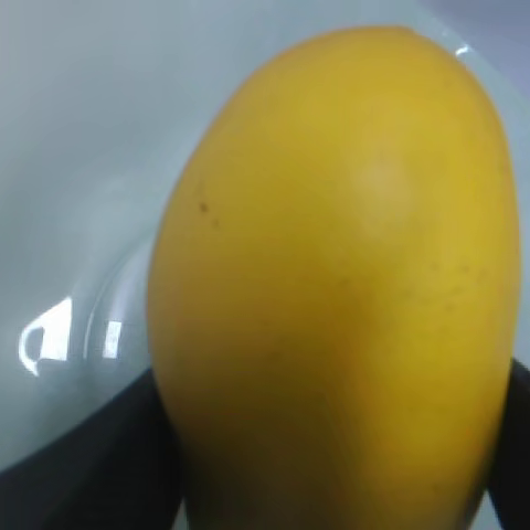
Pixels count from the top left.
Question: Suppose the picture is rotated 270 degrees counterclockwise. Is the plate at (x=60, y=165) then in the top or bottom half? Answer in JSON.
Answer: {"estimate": "top"}

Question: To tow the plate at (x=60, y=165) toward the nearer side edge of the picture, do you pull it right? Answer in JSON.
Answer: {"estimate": "no"}

